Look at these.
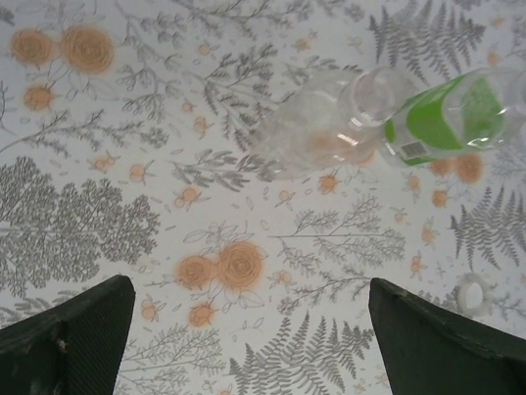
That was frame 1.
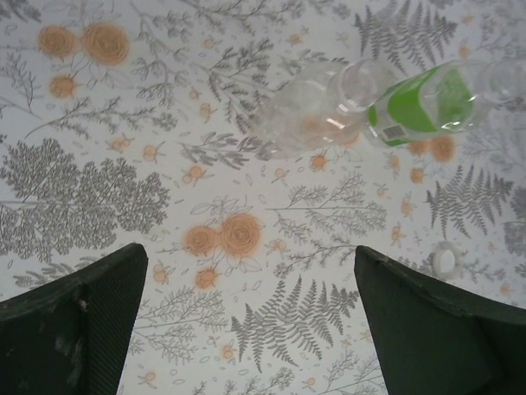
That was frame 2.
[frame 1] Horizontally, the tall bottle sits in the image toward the right.
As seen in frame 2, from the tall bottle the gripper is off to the left.
